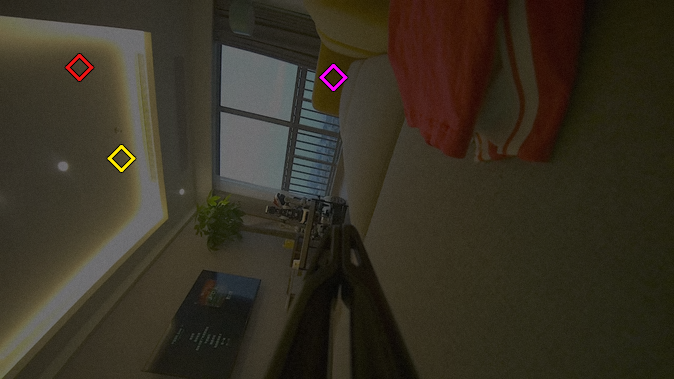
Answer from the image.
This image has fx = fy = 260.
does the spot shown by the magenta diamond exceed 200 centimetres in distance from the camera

yes

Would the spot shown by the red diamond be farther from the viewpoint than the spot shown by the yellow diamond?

no

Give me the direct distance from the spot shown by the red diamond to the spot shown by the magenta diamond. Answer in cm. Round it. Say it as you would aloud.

two hundred fourteen centimetres

